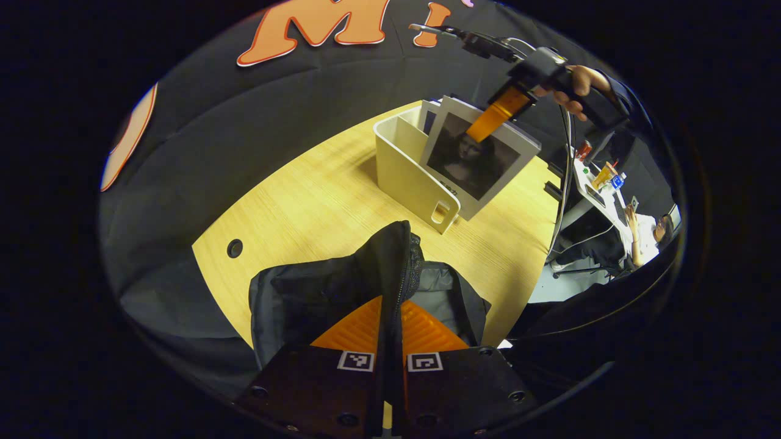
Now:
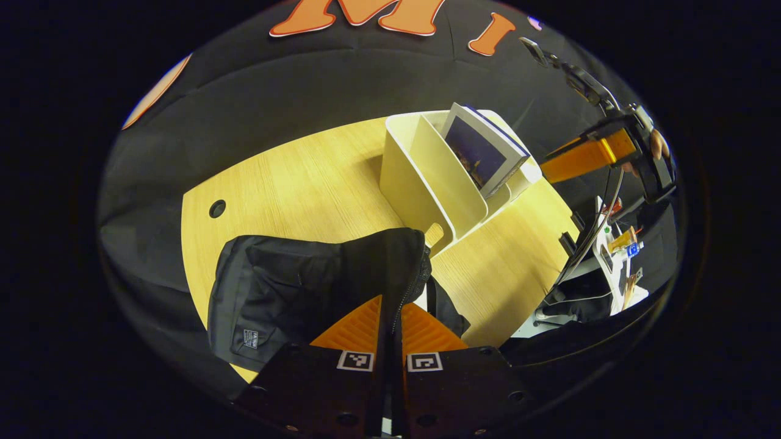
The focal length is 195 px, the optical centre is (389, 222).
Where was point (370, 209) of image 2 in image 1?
[379, 208]
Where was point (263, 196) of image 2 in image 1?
[276, 222]
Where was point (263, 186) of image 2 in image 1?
[272, 214]
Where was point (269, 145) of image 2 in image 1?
[262, 175]
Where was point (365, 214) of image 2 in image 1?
[377, 214]
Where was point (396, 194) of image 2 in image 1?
[398, 188]
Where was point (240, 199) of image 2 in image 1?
[254, 233]
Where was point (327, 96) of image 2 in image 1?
[304, 118]
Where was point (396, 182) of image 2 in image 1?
[394, 177]
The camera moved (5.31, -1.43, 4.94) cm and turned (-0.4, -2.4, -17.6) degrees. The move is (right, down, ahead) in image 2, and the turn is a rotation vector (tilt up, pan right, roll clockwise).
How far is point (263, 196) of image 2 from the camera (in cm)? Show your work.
In image 1: (276, 222)
Lens distortion: too large to triangulate
Depth ≈ 41.1 cm
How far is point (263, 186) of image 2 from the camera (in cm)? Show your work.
In image 1: (272, 214)
Lens distortion: too large to triangulate
Depth ≈ 42.3 cm
